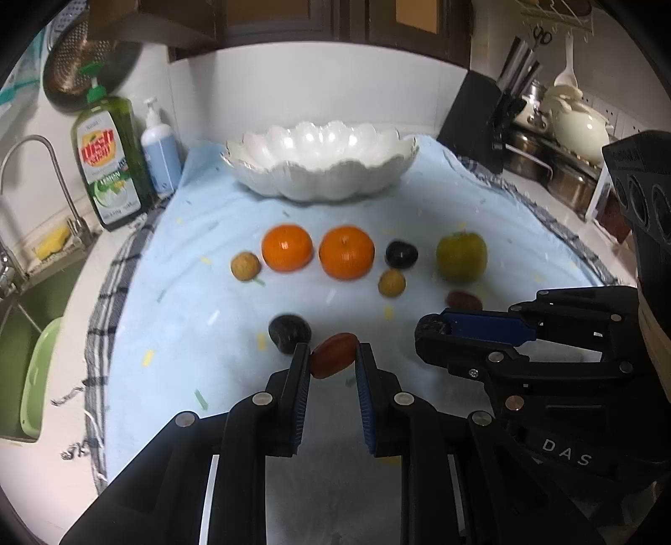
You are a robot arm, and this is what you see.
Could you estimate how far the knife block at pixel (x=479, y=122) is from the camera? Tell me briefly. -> I'd say 39.4cm.
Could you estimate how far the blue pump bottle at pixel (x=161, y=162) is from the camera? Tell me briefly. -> I'd say 31.9cm.
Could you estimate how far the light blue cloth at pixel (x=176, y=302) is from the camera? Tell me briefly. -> I'd say 19.7cm.
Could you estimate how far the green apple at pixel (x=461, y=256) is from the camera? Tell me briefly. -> I'd say 19.2cm.
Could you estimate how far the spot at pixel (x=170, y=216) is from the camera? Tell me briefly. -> I'd say 30.3cm.
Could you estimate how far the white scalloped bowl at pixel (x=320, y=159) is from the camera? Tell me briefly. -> I'd say 41.8cm.
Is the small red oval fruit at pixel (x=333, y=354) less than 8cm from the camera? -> nope
